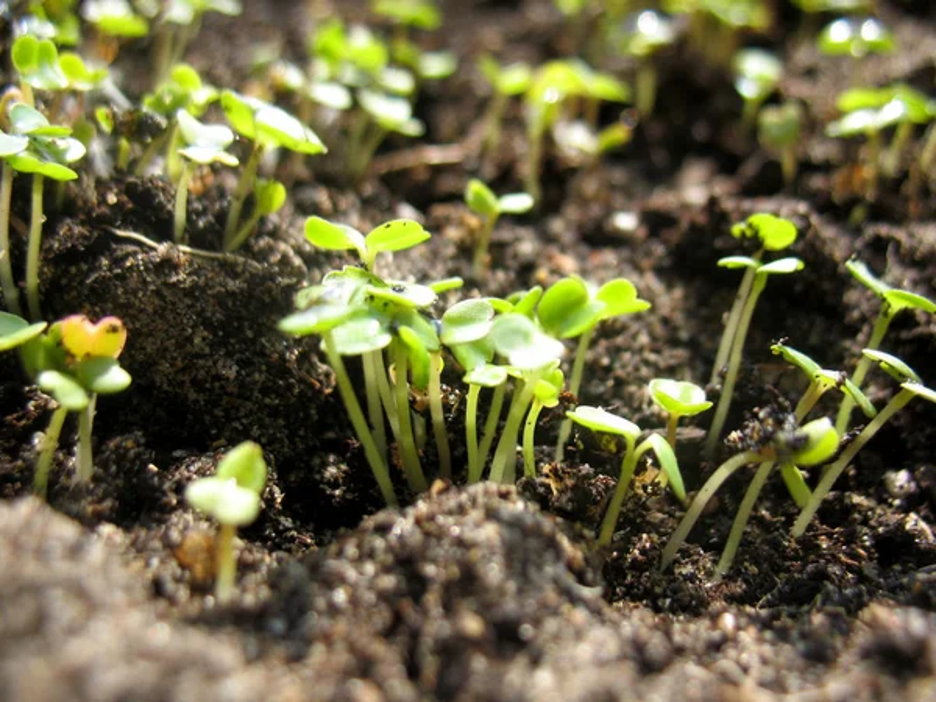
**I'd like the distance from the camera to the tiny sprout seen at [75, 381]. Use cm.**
16.9 centimetres

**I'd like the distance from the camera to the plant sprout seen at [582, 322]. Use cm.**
17.8 centimetres

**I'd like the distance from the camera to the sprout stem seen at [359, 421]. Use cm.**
18.6 centimetres

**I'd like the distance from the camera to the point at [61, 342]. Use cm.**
17.3 centimetres

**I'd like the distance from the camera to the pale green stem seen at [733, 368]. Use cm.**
21.4 centimetres

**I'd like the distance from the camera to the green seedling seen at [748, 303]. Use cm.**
21.3 centimetres

